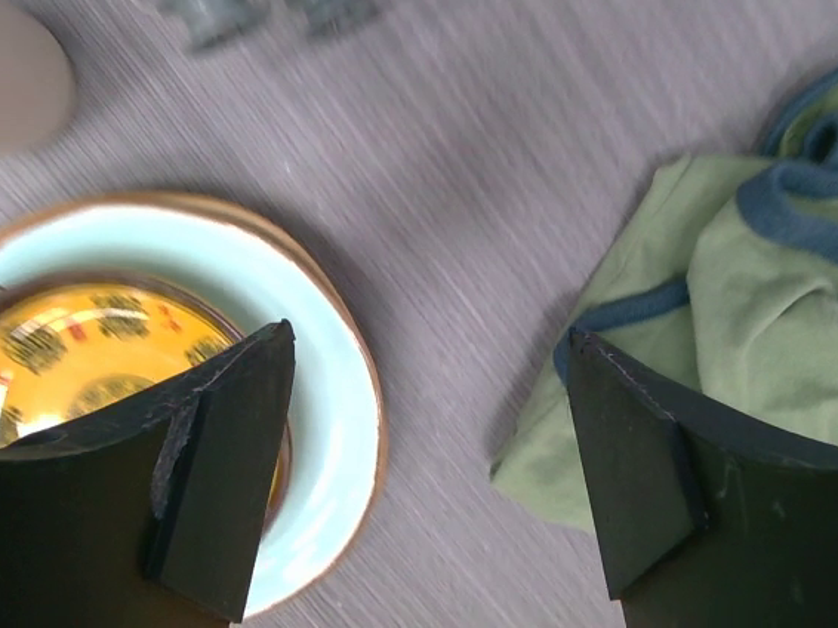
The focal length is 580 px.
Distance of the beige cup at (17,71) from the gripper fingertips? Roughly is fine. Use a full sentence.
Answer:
Measured at the fingertips, my distance to the beige cup at (17,71) is 182 mm.
